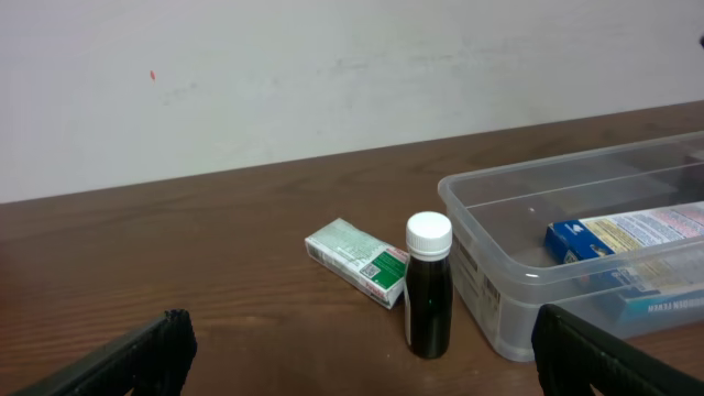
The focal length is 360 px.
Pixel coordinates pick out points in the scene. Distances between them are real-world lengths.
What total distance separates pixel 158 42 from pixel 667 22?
31.93 inches

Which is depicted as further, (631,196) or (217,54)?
(217,54)

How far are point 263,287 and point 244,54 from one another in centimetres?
35.5

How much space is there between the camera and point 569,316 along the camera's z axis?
3.25 inches

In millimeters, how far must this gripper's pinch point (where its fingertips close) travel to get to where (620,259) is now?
198

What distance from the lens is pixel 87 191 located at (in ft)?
1.959

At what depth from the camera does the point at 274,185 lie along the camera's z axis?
0.551 m

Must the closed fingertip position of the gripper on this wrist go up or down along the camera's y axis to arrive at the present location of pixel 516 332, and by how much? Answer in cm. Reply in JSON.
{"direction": "down", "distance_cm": 5.7}

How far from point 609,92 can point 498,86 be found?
0.726 ft

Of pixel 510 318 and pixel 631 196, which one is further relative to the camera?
pixel 631 196

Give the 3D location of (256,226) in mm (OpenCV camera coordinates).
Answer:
(-126, 35, 456)

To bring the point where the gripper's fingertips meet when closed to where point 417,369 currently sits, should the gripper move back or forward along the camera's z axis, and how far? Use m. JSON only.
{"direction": "forward", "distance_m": 0.170}

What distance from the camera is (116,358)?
0.067 m

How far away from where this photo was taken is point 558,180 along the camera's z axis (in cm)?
33.4

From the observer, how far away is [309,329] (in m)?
0.307

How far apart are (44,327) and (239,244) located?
0.634 feet

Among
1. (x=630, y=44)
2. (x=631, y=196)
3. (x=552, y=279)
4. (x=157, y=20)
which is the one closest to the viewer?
(x=552, y=279)

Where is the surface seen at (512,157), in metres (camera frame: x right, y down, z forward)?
(0.242, -0.063, 0.551)

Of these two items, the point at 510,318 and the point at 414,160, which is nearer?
the point at 510,318

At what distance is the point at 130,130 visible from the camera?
0.558 meters

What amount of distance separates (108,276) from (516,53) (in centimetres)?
65.8

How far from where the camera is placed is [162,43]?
19.93 inches

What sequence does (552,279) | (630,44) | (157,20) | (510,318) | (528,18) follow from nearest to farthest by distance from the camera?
(552,279) → (510,318) → (157,20) → (528,18) → (630,44)

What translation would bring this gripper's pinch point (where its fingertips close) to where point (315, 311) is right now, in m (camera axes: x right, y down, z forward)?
(-0.036, 0.069, 0.228)

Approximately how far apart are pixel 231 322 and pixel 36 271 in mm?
284

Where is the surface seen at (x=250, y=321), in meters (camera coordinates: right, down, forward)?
(-0.095, 0.111, 0.320)

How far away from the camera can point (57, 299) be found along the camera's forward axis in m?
0.370
